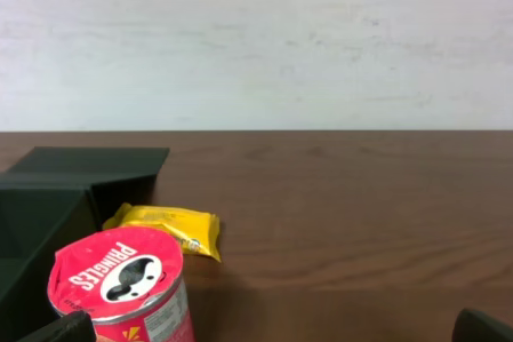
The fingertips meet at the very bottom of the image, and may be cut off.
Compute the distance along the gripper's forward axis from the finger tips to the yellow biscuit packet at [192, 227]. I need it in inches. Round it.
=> About 9 inches.
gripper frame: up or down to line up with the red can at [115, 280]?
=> Down.
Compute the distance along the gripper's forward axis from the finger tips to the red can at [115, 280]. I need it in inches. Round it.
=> About 3 inches.
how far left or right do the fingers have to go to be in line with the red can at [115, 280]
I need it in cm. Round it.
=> Left 8 centimetres.
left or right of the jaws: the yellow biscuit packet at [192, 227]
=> Left.
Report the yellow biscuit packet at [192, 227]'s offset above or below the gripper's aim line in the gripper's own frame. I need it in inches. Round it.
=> Down 4 inches.
